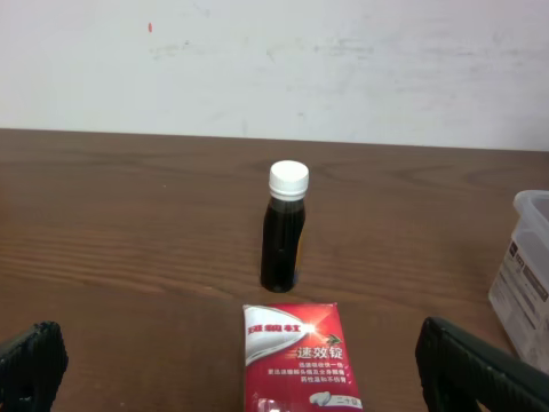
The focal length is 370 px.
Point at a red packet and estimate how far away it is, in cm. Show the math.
Location: (300, 375)
Opposite edges: (247, 358), (347, 357)
Apparent size = √((347 - 247)² + (358 - 357)²) = 100 px
Real size ≈ 6.4 cm
Depth = focal length × real size / apparent size = 370 × 6.4 / 100 = 23.7 cm
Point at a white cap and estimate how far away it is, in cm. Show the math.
Location: (289, 172)
Opposite edges: (288, 160), (288, 200)
Apparent size = 200 - 160 = 40 px
Real size ≈ 3.2 cm
Depth = focal length × real size / apparent size = 370 × 3.2 / 40 = 29.6 cm
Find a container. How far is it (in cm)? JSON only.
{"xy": [543, 287], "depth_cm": 23.7}
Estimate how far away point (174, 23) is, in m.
0.53
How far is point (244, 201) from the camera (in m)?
0.46
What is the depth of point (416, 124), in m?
0.56
